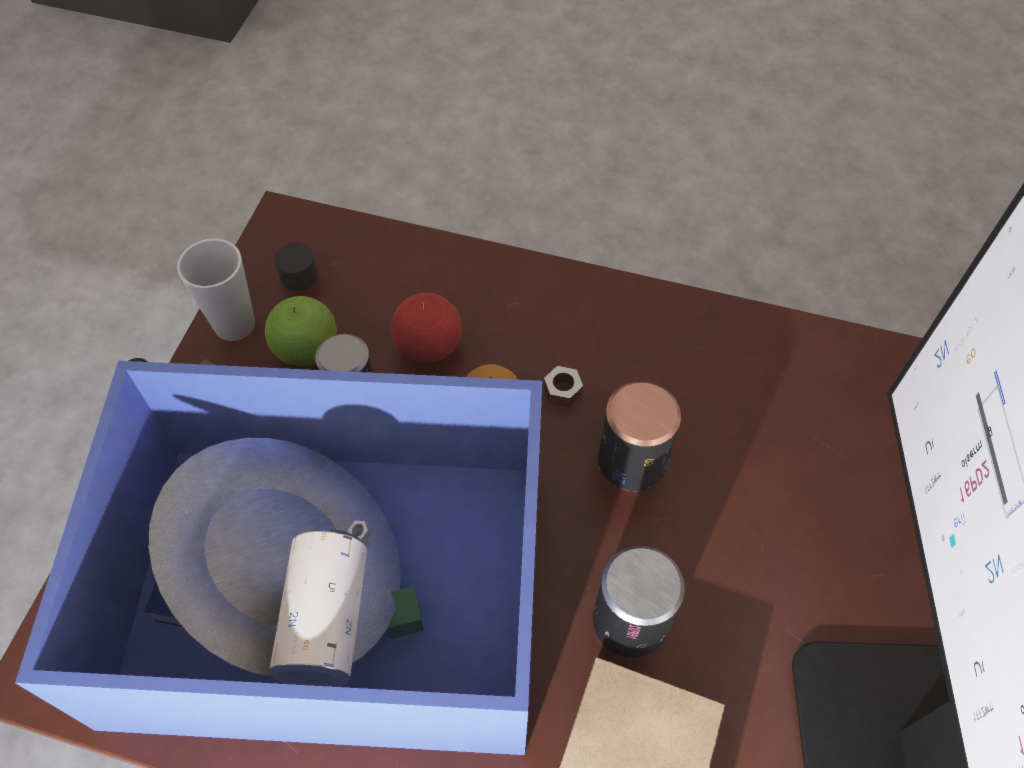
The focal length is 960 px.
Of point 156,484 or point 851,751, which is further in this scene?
point 156,484

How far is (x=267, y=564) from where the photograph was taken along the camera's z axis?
880mm

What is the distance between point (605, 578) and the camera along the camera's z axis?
2.818ft

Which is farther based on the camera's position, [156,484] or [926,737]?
[156,484]

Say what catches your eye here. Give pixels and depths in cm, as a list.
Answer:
- nut (565, 377): 108.6 cm
- cube (405, 613): 91.4 cm

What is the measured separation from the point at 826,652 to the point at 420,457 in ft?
1.473

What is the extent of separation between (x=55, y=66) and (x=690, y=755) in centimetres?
222.4

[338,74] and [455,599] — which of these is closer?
[455,599]

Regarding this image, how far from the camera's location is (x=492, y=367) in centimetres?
103.6

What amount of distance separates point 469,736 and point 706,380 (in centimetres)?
48.4

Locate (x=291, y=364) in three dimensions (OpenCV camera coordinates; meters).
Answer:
(-0.248, -0.022, 1.079)

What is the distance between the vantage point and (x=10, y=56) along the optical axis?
2333 mm

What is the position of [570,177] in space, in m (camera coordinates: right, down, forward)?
(0.130, -0.458, 2.133)

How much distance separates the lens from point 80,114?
7.315 feet

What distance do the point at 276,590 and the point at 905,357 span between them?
0.746m

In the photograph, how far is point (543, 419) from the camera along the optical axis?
1.070m

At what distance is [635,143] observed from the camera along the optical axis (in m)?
2.189

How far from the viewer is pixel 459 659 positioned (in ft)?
3.038
